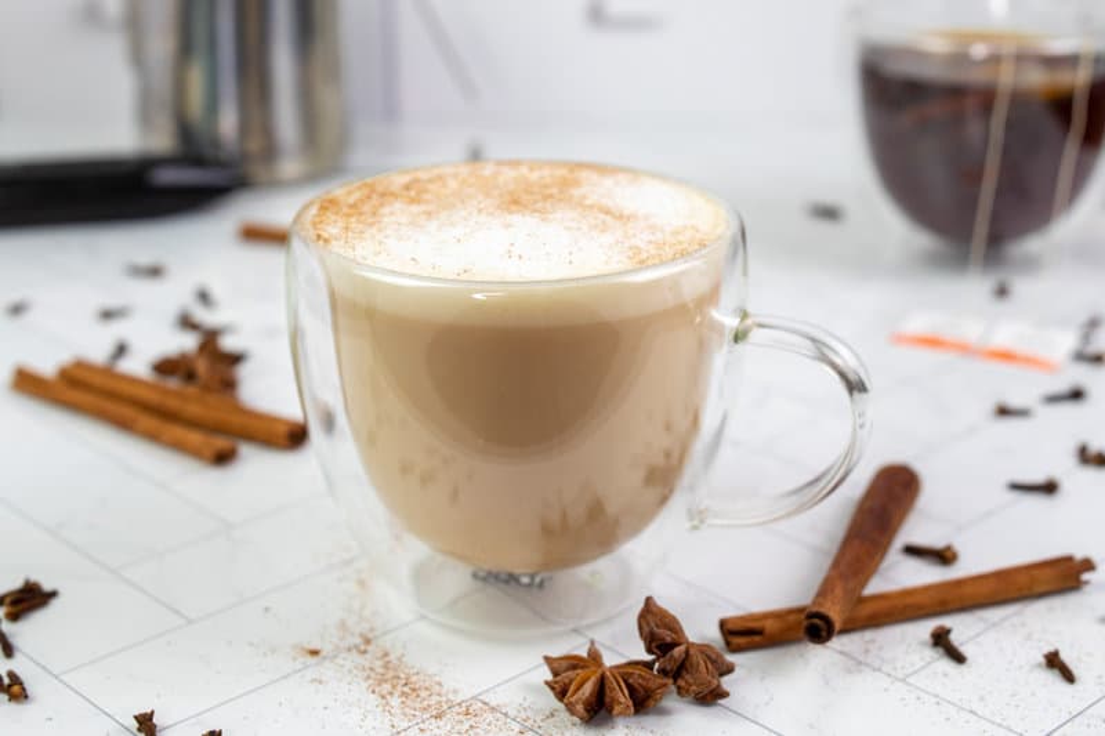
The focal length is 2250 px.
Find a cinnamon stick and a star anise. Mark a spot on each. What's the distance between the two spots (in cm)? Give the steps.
Cinnamon stick: pixel (913, 602), depth ≈ 50.0 cm
Star anise: pixel (604, 685), depth ≈ 46.3 cm
Offset across the image ≈ 7.1 cm
Depth offset = 50.0 − 46.3 = 3.7 cm
Total distance = √(offset across the image² + depth offset²) = √(7.1² + 3.7²) = 8.0 cm
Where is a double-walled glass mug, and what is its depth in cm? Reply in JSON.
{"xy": [532, 402], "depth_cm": 46.8}
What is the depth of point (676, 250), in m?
0.475
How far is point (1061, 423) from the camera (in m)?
0.612
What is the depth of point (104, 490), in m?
0.564
